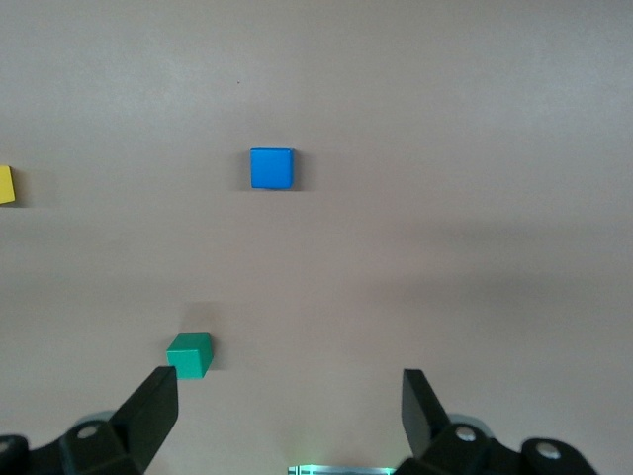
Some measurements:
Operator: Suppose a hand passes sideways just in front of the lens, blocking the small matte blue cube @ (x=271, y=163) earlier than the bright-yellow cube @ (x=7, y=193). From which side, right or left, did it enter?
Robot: right
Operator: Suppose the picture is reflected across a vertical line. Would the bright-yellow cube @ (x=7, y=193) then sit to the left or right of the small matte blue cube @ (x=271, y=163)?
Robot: right
